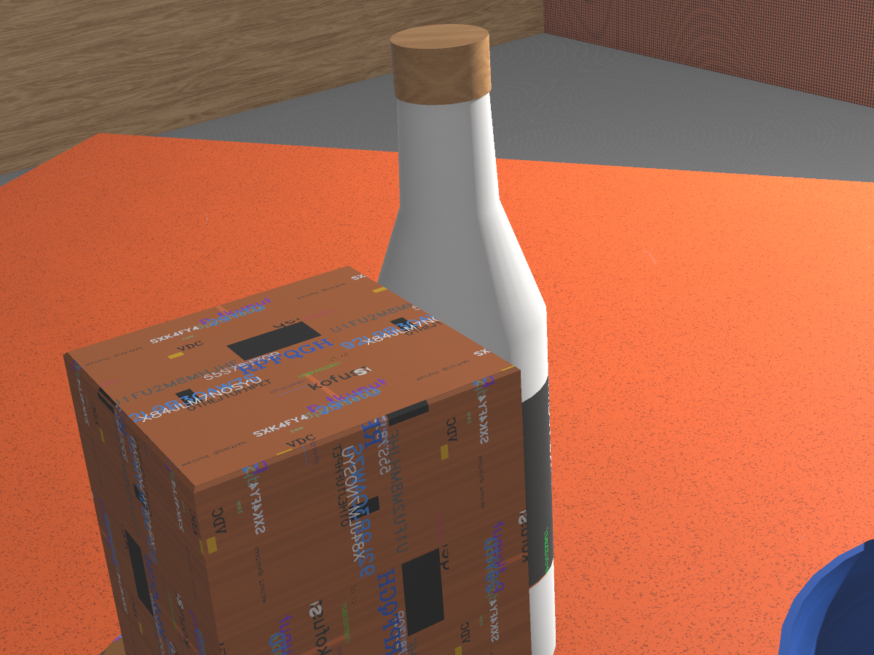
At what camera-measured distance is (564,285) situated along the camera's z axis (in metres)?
0.788

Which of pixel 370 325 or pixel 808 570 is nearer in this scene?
pixel 370 325

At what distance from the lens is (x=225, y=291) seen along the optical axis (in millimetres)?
811

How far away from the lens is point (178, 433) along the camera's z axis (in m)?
0.256

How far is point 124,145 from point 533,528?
727 mm

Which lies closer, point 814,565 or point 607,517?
point 814,565

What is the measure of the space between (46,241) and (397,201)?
0.242 metres

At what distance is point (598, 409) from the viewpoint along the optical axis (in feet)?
2.148

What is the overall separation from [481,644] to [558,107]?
348.1 centimetres

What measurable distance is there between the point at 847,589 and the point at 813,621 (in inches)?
0.89

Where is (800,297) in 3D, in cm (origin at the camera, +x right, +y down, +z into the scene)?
(20.6, -1.7, 75.4)

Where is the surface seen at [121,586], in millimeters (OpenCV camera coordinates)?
(-73, 60, 309)

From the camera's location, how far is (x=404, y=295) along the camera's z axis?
16.54 inches

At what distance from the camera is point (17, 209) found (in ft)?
3.172

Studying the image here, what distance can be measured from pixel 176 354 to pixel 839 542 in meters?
0.350

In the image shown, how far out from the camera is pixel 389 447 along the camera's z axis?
26.0cm

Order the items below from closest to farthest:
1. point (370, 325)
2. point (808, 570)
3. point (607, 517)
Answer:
point (370, 325)
point (808, 570)
point (607, 517)

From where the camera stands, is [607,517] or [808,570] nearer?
[808,570]

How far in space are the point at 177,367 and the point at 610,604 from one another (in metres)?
0.285

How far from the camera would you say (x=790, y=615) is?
1.400 feet

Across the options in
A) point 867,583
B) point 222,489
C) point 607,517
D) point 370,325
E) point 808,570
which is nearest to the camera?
point 222,489

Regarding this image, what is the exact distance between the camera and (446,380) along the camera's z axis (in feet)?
0.881

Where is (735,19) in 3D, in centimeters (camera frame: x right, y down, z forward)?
(85.0, -88.0, 378.9)
